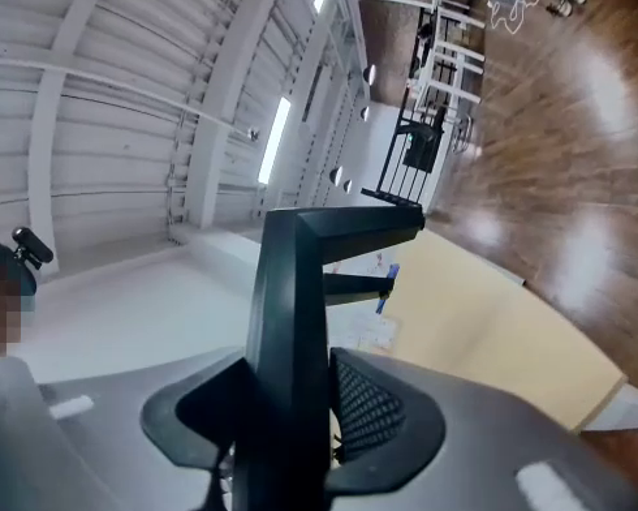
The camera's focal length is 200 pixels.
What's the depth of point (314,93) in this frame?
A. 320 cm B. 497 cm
A
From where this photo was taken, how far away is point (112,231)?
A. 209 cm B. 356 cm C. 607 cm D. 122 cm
D
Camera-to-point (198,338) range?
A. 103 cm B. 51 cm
A
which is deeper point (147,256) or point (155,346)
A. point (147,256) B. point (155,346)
A
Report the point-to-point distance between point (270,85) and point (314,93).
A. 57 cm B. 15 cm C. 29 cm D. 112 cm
D
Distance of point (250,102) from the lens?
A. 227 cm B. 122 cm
A
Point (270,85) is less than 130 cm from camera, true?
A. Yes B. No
B
